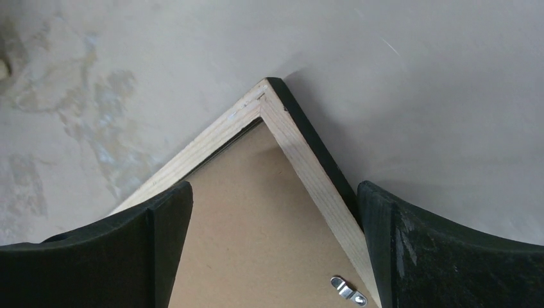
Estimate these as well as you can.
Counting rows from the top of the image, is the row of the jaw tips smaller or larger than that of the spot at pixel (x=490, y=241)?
Smaller
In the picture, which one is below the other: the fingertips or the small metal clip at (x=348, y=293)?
The small metal clip at (x=348, y=293)
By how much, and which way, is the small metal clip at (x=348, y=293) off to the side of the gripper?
Right 0.045 meters
